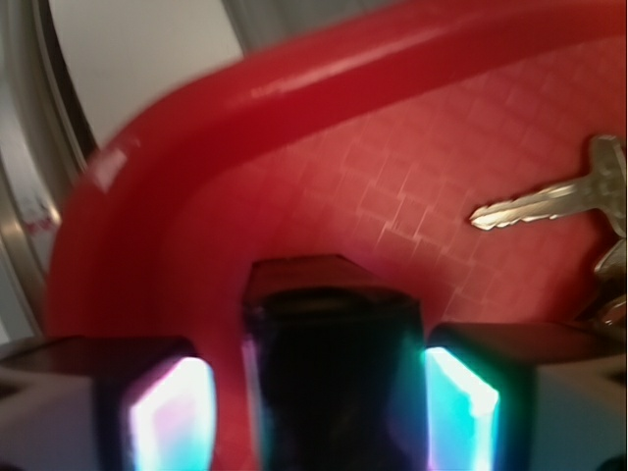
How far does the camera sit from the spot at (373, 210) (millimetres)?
around 84 millimetres
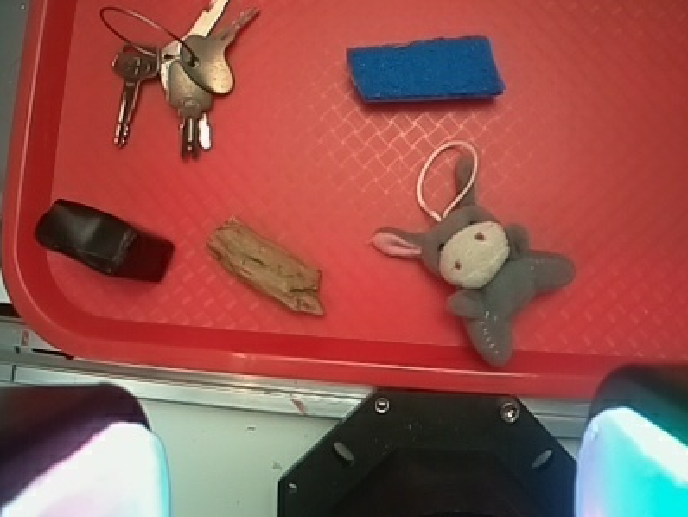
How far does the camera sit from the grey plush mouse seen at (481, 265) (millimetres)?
around 241 millimetres
